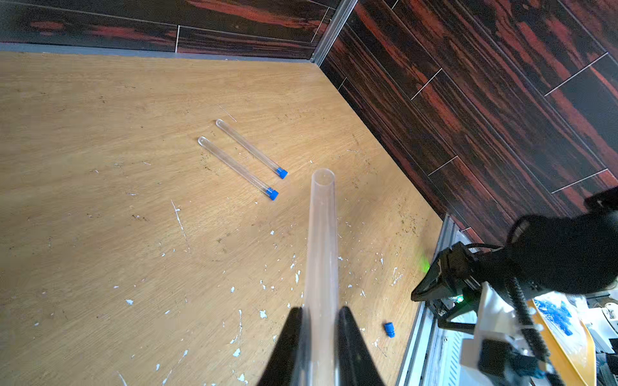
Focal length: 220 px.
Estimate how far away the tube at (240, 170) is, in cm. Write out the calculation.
Actual size ≈ 16.6 cm
Endpoints: (198, 138), (276, 197)
Apparent size = √((276 − 198)² + (197 − 138)²) = 98 px
Distance = focal length × actual size / apparent size = 220 × 16.6 / 98 = 37.3 cm
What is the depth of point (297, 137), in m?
0.534
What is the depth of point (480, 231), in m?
0.739
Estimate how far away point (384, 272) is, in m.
0.475
